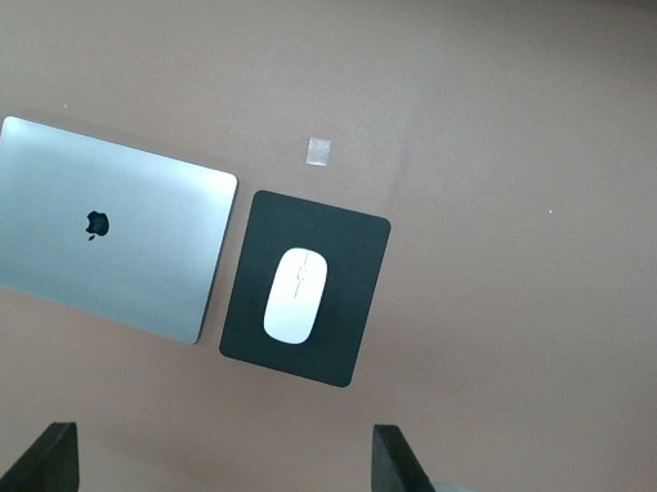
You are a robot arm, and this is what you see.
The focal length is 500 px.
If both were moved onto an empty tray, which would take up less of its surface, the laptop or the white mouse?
the white mouse
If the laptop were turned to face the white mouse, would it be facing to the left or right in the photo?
right
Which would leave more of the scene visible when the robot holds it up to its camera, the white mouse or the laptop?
the white mouse
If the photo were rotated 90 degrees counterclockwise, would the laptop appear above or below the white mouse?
below
